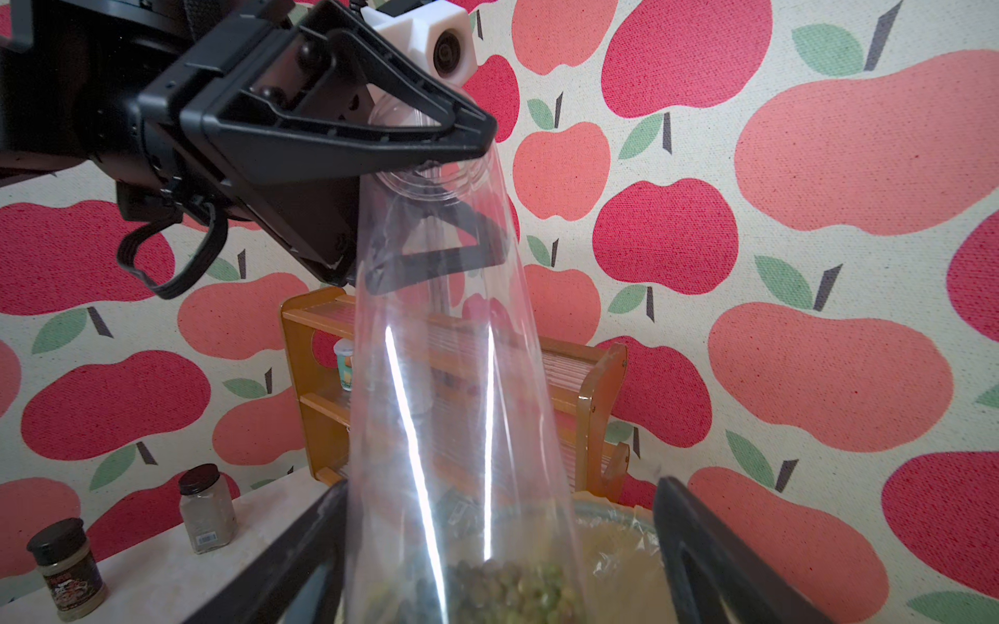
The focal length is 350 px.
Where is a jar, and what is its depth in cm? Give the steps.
Pixel: (206, 499)
Endpoints: (195, 467), (218, 547)
Size in the image = √((218 − 195)² + (547 − 467)²) = 83 px
Physical size ≈ 11.2 cm
Distance = focal length × physical size ÷ size in the image = 350 × 11.2 ÷ 83 = 47.2 cm
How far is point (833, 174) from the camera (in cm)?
33.7
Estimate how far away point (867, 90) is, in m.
0.31
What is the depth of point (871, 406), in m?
0.34
